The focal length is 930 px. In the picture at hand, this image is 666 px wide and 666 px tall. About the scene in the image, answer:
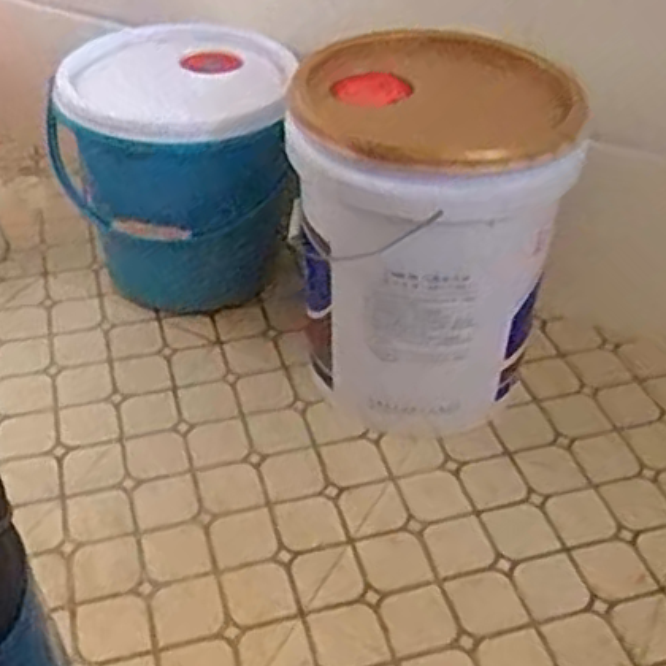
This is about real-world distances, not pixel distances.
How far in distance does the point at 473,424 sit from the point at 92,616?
472mm

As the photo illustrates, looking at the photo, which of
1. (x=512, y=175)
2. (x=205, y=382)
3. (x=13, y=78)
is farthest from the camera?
(x=13, y=78)

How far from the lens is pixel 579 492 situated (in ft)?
3.39

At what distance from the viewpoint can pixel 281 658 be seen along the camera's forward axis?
0.88 metres

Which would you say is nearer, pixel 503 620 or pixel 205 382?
pixel 503 620

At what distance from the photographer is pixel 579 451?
107.2 centimetres

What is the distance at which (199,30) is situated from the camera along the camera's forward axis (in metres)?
1.26

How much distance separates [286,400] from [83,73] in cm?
48.4

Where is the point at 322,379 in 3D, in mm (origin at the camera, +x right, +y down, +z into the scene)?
(-13, 58, 1165)

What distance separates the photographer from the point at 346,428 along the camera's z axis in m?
1.11

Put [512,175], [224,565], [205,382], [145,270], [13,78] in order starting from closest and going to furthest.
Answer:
[512,175]
[224,565]
[205,382]
[145,270]
[13,78]

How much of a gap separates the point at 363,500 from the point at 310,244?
285 mm

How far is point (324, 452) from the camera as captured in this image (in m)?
1.08

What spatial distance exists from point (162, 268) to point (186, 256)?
4.3cm

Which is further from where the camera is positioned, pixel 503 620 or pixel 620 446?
pixel 620 446

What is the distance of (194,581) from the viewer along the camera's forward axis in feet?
3.10

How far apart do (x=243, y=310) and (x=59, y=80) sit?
15.09 inches

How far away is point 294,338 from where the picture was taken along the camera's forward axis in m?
1.23

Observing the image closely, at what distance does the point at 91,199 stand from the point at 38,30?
20.53 inches

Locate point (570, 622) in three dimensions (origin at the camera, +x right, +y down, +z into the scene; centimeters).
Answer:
(22.7, 27.7, 89.6)

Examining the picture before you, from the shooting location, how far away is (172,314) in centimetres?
128.5

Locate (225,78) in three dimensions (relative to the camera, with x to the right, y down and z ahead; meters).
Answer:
(-0.140, -0.333, 1.200)

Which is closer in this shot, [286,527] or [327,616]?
[327,616]
